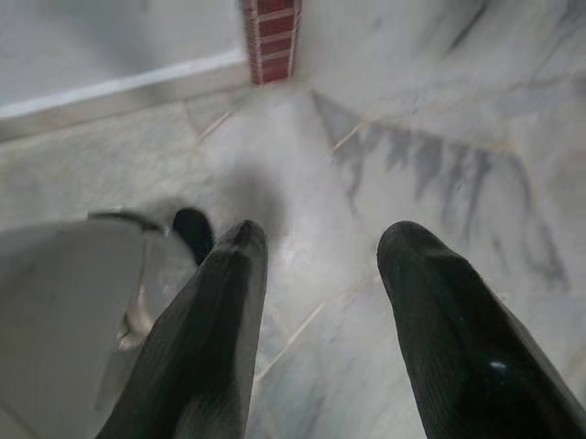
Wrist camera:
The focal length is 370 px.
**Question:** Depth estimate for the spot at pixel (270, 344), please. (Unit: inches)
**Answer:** About 26.2 inches

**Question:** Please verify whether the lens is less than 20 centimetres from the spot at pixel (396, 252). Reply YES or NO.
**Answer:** YES

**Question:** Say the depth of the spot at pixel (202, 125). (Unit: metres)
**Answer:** About 0.660 metres

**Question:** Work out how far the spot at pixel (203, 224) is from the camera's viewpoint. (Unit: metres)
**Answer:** About 0.655 metres

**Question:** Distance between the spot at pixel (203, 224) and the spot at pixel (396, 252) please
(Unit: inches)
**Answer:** About 23.4 inches

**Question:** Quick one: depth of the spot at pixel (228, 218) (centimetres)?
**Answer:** About 66.3 centimetres

